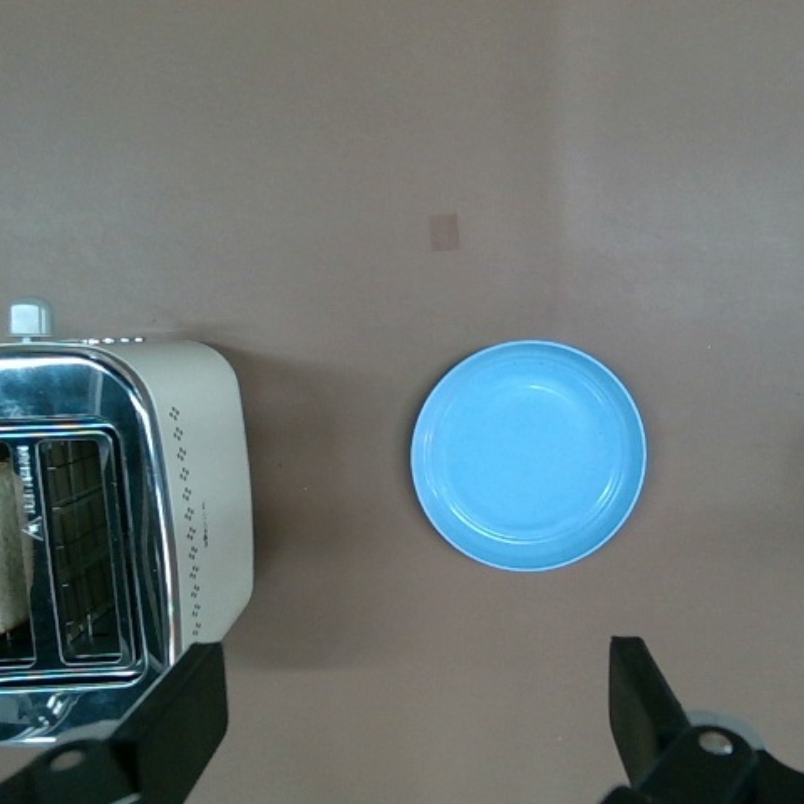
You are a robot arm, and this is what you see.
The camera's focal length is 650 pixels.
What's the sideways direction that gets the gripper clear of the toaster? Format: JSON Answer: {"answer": "right"}
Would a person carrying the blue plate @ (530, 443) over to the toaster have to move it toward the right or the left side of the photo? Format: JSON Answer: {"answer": "left"}
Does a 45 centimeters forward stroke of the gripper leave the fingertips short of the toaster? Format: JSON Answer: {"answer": false}
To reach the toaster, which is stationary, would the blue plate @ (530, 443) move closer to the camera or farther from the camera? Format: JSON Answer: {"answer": "closer"}
